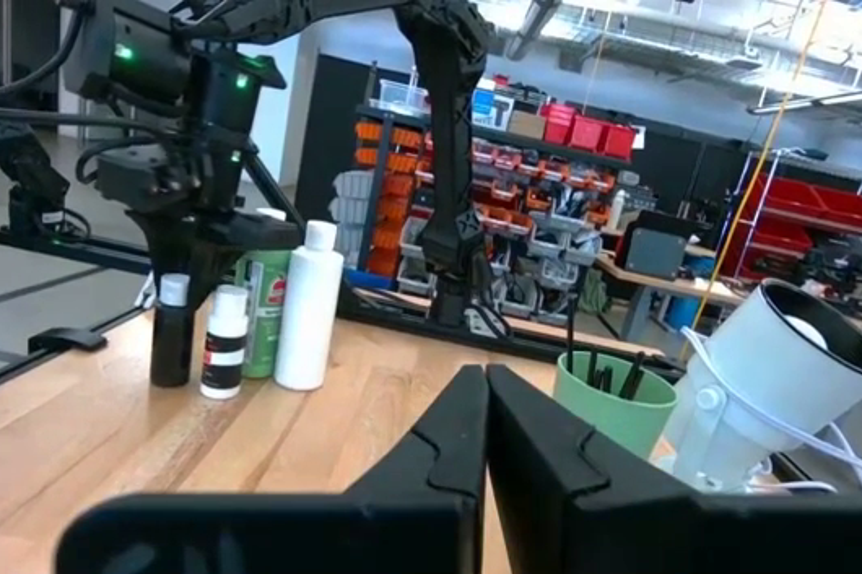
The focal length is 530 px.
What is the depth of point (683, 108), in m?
4.501
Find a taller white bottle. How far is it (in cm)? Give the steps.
Pixel: (308, 301)
Edge pixels: (299, 389), (322, 221)
Apparent span = sqrt((322 - 299)^2 + (389 - 221)^2) = 170 px
Real span ≈ 16.3 cm
Distance from the camera = focal length * real span / apparent span = 530 * 16.3 / 170 = 50.8 cm
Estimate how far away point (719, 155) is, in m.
4.319
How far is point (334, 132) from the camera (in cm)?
361.9
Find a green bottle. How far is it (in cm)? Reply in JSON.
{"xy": [267, 309], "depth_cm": 48.9}
